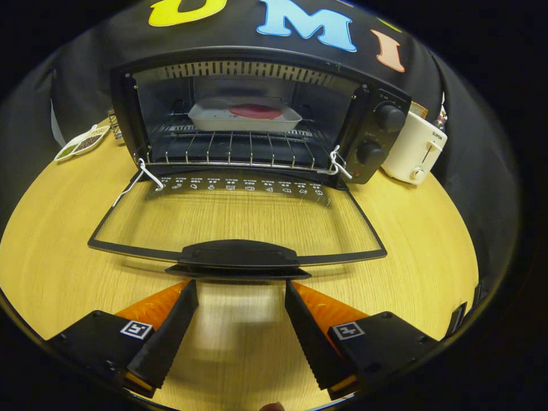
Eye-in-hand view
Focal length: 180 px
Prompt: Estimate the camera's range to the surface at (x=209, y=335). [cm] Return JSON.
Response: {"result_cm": 10.9}

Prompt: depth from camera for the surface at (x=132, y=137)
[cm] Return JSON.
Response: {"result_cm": 15.3}

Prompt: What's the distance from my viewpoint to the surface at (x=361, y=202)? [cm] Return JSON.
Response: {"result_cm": 26.0}

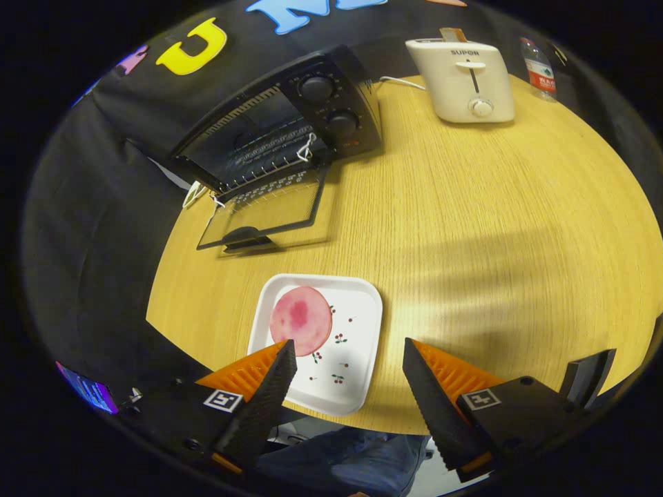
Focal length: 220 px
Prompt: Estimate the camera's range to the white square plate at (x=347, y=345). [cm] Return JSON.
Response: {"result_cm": 18.2}

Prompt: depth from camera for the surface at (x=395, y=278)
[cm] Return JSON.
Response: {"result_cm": 19.6}

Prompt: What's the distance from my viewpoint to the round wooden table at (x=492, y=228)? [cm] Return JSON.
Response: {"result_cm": 16.7}

